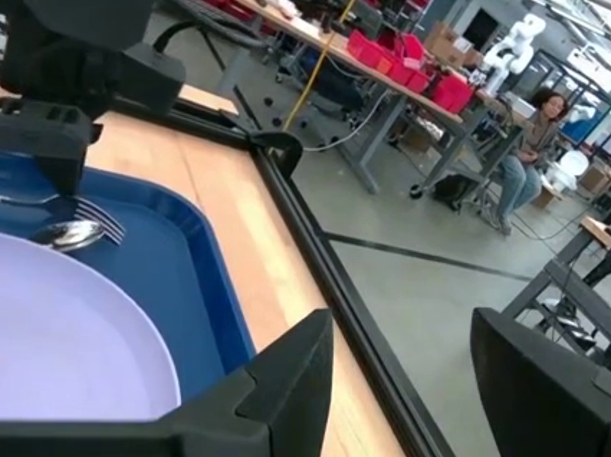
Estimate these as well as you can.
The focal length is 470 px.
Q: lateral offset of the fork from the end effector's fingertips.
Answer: left by 25.1 centimetres
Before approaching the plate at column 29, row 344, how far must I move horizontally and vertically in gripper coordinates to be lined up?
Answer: left by 21.6 centimetres and down by 10.3 centimetres
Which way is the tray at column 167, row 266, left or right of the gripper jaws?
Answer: left
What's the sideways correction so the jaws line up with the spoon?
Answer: left by 24.0 centimetres
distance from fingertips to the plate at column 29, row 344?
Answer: 28.3 centimetres
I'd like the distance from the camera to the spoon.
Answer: 36.6 centimetres
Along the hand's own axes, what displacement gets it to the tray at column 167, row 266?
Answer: left by 18.4 centimetres, down by 11.0 centimetres and forward by 29.4 centimetres
